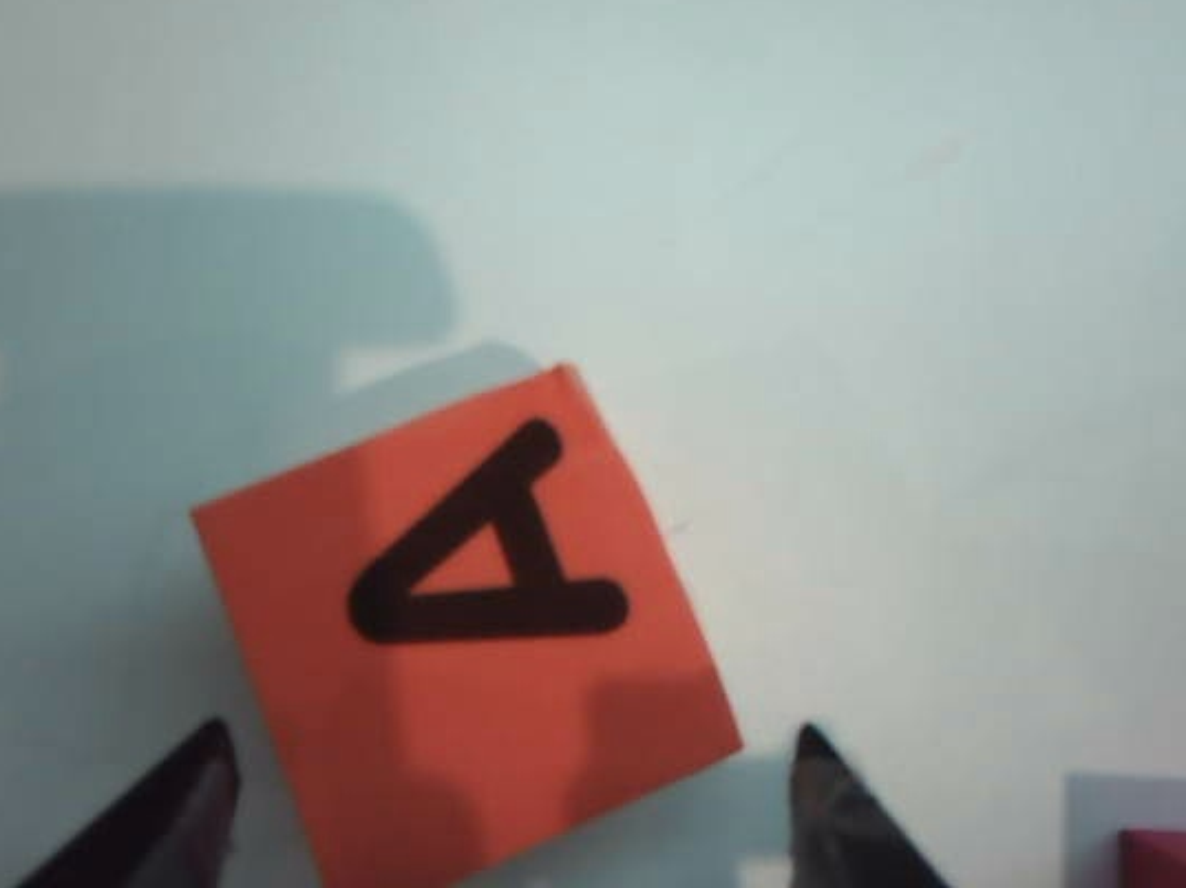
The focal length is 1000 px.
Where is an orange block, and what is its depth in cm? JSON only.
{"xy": [478, 654], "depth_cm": 11.3}
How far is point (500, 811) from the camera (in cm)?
11.0
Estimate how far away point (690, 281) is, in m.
0.173
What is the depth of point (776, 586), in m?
0.167
